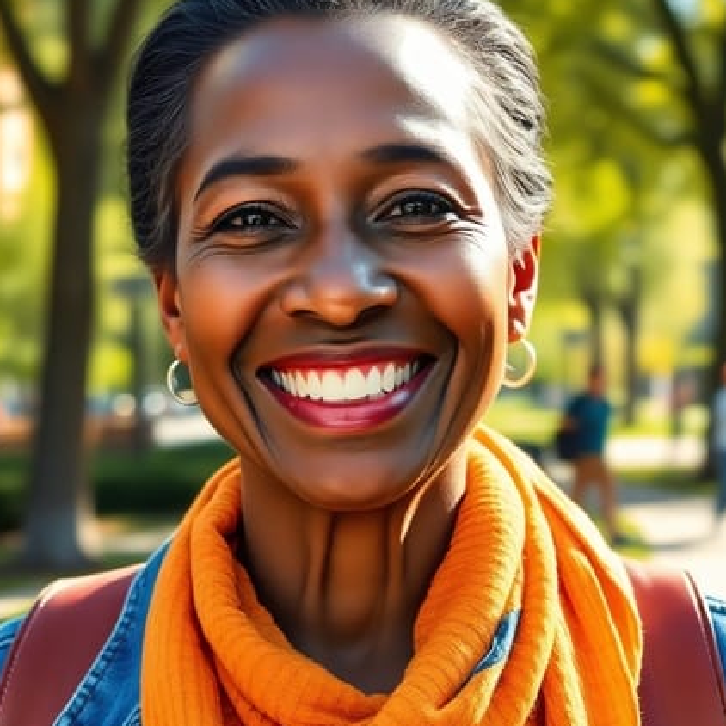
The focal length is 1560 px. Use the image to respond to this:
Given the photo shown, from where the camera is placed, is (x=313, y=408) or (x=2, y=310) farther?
(x=2, y=310)

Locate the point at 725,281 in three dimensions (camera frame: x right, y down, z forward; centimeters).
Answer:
(524, -118, 2276)

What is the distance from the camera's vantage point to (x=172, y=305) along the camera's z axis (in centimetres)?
187

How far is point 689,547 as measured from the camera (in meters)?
14.8

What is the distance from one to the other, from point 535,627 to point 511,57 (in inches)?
26.2

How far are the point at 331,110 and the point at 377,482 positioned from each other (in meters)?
0.40

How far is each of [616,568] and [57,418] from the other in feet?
39.2

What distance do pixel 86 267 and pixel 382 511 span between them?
38.8ft

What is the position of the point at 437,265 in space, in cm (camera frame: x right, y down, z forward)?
(8, -10, 166)

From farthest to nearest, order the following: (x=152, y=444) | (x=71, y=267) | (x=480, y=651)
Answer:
(x=152, y=444) > (x=71, y=267) > (x=480, y=651)

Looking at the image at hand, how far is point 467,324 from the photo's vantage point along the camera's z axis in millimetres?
1678

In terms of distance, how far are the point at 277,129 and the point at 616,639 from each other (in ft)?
2.16

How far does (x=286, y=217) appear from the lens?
5.51ft

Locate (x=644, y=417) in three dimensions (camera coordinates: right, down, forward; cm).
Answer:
(999, 193, 5571)

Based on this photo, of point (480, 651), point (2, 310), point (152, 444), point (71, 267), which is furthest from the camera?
point (2, 310)

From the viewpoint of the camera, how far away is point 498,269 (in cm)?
172

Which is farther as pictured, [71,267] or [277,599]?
[71,267]

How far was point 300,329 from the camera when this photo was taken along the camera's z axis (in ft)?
5.47

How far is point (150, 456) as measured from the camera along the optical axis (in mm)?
22855

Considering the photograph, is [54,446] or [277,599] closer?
[277,599]

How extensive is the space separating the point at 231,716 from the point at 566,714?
361mm

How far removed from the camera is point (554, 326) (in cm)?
5458

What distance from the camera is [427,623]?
1.74 m
